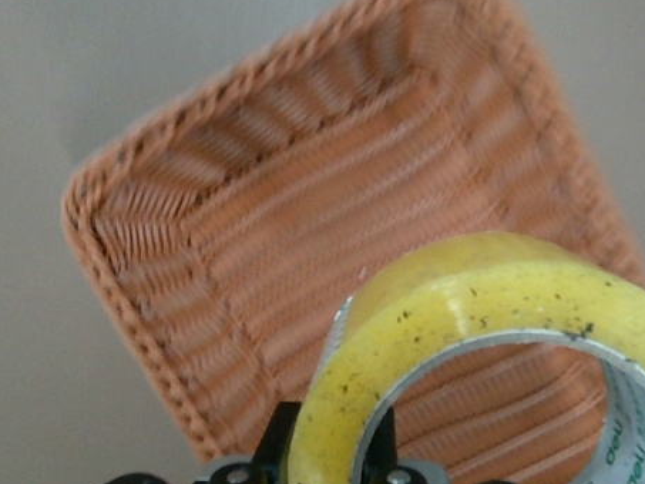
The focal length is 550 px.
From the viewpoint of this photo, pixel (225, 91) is 0.267 meters away.
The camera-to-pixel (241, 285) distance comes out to 0.336 meters.
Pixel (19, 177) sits 0.349 meters from the camera.
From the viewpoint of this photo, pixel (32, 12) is 0.336 meters away.
